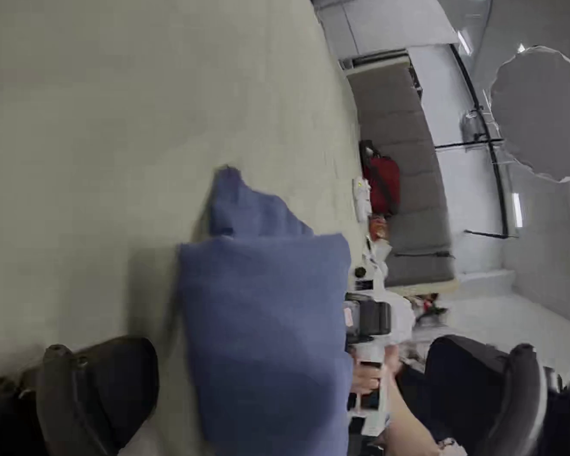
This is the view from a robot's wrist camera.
1. Find the distance between the point at (428,287) and the camera. [feet]
2.9 ft
2. am i right that the point at (115,174) is further from camera than the point at (498,281)
no
3. Which one's further back, the point at (378,26) or the point at (509,244)?
the point at (509,244)
4. Need to know the nearer one: the point at (481,304) or the point at (255,111).
the point at (255,111)
5. Measure the straight-line distance from the point at (481,304) to the point at (378,26). [feet]
14.8 ft
6. Tell me the distance between the point at (509,244) and the point at (428,287). [feet]
13.8 ft
7. Please give distance of the point at (498,281) from the point at (115,174). [feet]
16.2 ft
